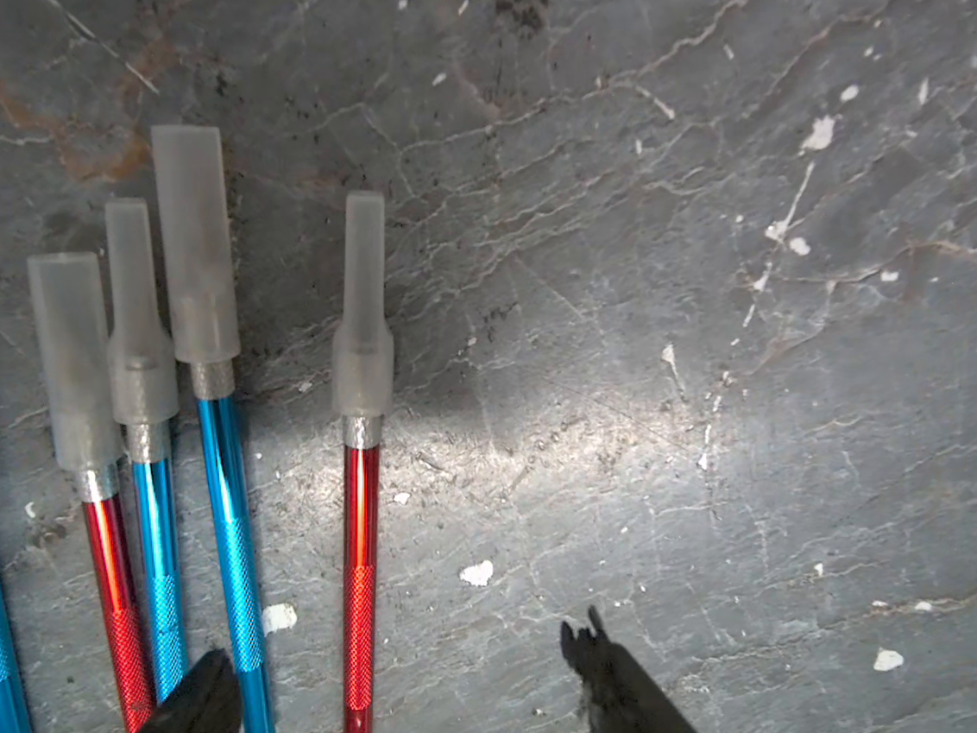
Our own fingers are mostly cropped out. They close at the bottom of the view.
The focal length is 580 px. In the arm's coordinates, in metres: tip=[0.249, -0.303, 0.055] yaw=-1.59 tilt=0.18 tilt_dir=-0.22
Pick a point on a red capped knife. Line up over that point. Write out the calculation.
Red capped knife: pixel (360, 584)
Spot straight below the gripper: (405, 536)
Gap right in the image ≈ -0.011 m
Gap up in the image ≈ -0.007 m
Image right, in the arm's axes = (cos(yaw), sin(yaw)) = (cos(-1.59), sin(-1.59)) = (-0.019, -1.000)
Image up, in the arm's axes = (-sin(yaw), cos(yaw)) = (1.000, -0.019)
Move = gap right × image right + gap up × image up = -0.011 × (-0.019, -1.000) + (-0.007) × (1.000, -0.019) = (-0.007, 0.011) m
Target = tip + move = (0.249, -0.303) + (-0.007, 0.011) = (0.242, -0.292) m
Distance to move = √((-0.007)² + 0.011²) = 0.013 m
Already lined up (within 0.02 m)? 0.013 < 0.02, so yes
